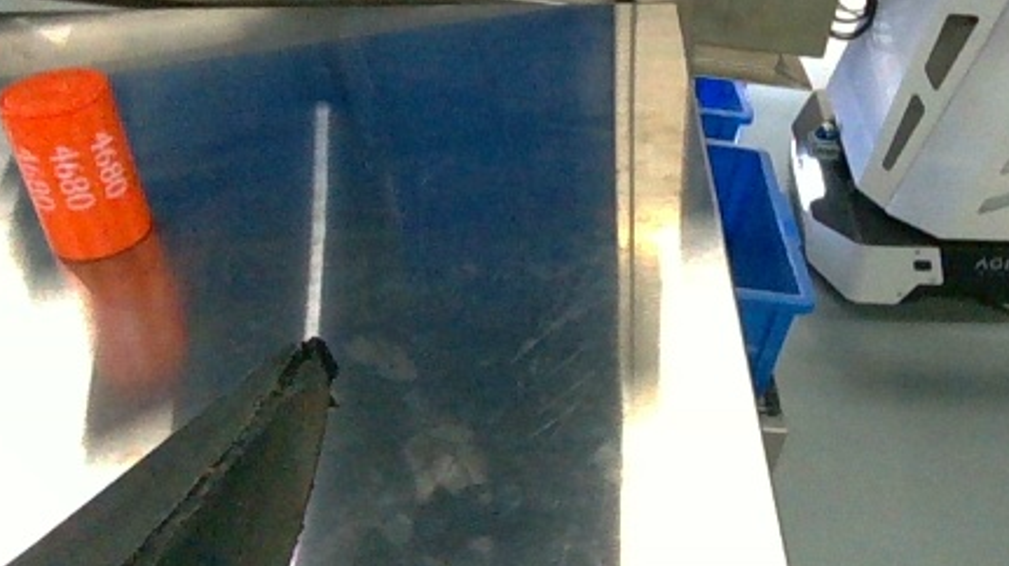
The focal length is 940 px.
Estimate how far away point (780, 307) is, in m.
1.043
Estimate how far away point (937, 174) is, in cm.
150.7
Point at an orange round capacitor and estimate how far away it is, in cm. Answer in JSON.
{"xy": [57, 113], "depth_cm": 41.6}
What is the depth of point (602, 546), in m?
0.316
